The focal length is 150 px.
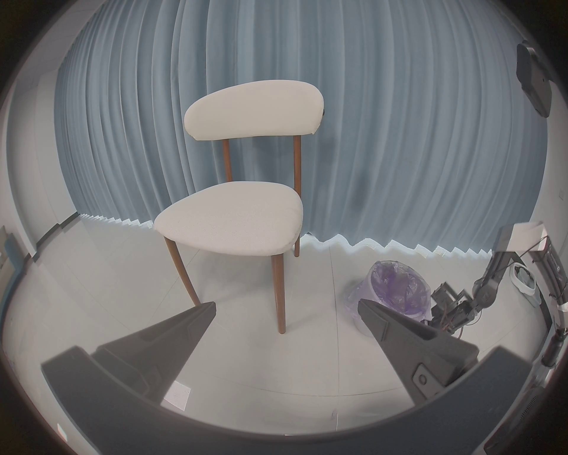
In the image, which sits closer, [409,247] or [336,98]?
[336,98]

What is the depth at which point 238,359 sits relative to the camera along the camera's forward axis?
415 millimetres

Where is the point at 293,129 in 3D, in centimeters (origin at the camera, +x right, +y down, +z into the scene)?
(3.2, -31.1, 43.6)

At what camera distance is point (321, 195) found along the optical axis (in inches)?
30.00

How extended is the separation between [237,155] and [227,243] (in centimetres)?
57.6

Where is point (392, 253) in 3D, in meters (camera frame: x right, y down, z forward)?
(0.698, 0.162, 0.851)

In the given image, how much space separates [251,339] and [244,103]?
81.0 centimetres

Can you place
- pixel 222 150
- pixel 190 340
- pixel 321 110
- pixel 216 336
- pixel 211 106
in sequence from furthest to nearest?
1. pixel 222 150
2. pixel 216 336
3. pixel 211 106
4. pixel 321 110
5. pixel 190 340

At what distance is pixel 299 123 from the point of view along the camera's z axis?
40.8 centimetres

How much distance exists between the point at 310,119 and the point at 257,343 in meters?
0.753

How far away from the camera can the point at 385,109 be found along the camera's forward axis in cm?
45.8

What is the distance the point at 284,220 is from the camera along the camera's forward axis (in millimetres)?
330

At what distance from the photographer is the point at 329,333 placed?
0.500 metres

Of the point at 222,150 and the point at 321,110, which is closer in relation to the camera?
the point at 321,110

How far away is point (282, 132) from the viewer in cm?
46.1

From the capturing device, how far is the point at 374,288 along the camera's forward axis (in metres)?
0.406

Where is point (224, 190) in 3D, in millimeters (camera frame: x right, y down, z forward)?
(-203, -128, 493)

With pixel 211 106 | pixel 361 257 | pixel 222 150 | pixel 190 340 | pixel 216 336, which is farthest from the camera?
pixel 361 257

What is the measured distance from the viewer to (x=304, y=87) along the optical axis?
33.9 centimetres

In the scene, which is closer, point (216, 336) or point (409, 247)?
point (216, 336)

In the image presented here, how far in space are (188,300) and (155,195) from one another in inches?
28.95

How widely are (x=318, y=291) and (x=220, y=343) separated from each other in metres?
0.460

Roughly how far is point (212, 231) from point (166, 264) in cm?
72.5
